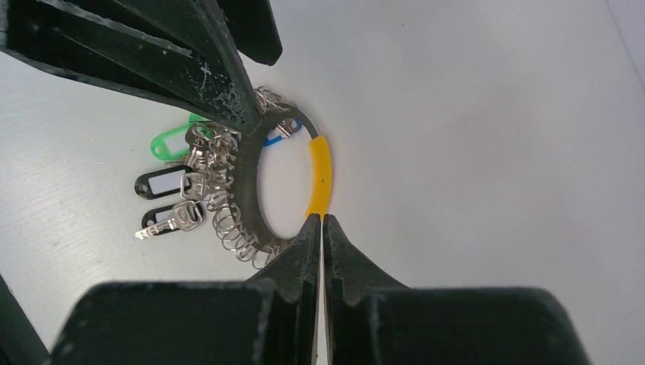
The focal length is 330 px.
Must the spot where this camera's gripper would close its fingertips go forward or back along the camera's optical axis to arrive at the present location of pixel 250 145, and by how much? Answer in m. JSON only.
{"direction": "forward", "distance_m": 0.137}

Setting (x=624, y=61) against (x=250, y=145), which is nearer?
(x=250, y=145)

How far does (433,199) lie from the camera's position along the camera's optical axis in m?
0.338

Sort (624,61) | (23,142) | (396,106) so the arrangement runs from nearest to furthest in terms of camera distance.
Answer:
(23,142) < (396,106) < (624,61)

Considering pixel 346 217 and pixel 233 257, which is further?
pixel 346 217

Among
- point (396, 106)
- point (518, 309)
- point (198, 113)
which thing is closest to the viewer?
point (518, 309)

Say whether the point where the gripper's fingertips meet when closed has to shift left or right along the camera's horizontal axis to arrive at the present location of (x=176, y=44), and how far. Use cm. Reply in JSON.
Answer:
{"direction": "left", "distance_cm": 4.7}

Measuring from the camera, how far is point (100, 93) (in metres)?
0.265

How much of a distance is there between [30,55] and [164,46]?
0.038 meters

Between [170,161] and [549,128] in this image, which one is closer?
[170,161]

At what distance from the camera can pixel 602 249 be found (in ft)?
1.292

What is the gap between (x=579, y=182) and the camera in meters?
0.389

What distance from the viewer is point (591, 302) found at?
0.386 meters

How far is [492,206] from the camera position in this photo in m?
0.357

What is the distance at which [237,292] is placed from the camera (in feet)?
0.110

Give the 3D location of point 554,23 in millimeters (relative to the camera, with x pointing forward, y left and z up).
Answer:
(391, -277, 193)

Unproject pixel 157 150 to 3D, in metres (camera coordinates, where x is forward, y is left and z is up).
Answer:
(0.270, 0.139, 0.027)

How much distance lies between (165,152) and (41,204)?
0.099 m

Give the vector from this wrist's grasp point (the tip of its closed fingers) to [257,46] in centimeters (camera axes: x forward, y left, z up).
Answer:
(1.8, 3.3, 8.7)

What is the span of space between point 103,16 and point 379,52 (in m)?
0.276

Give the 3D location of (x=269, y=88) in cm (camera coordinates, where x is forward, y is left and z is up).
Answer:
(30.1, 5.2, 8.7)

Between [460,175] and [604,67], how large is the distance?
255 millimetres

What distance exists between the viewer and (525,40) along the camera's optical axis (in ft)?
1.243

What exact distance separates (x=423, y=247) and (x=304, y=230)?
24.5cm

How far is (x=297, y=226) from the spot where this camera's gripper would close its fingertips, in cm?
15.5

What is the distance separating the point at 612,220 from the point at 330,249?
1.524 feet

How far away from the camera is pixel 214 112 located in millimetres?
126
